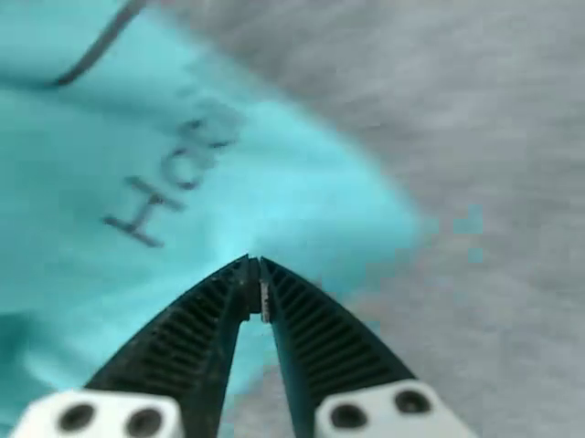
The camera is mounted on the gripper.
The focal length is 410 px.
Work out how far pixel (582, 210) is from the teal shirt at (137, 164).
distance from pixel (582, 210) to the teal shirt at (137, 164) is roughly 0.169 m
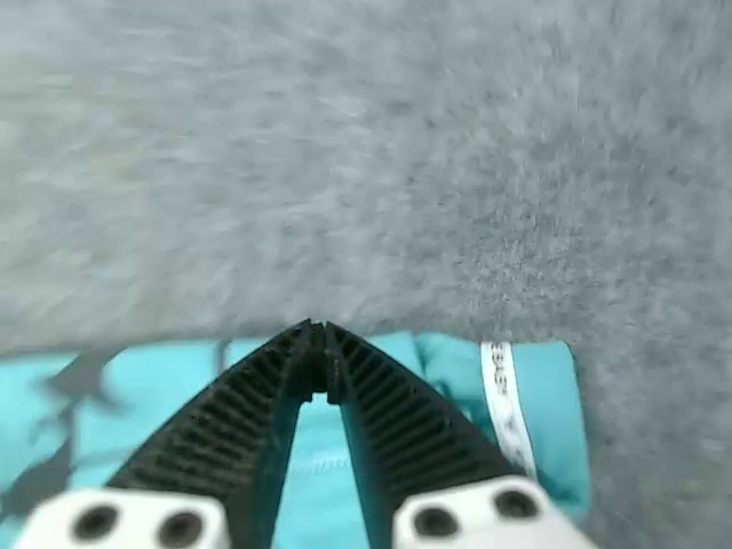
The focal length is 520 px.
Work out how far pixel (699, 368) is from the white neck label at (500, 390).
distance from pixel (699, 368) to the white neck label at (500, 390) is roughly 0.083 m
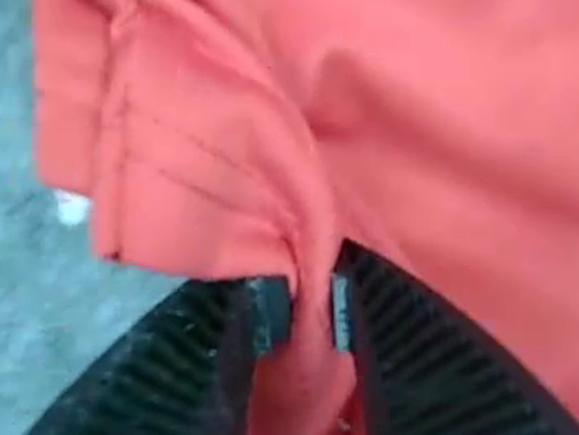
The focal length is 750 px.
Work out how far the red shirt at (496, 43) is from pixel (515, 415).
distance from the red shirt at (496, 43) to pixel (515, 415) is roughly 0.081 m
